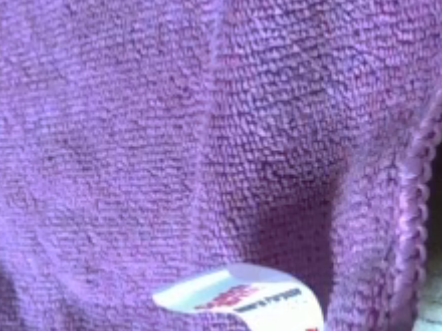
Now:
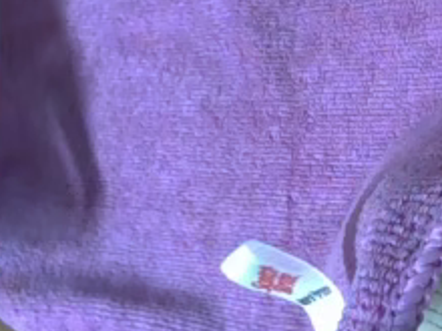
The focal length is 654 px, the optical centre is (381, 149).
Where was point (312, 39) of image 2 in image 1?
out of view
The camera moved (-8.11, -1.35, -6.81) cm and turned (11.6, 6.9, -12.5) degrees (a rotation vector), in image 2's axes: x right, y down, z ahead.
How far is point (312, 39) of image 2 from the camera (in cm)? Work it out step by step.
In image 1: out of view, so can't triangulate
Depth: about 21.9 cm
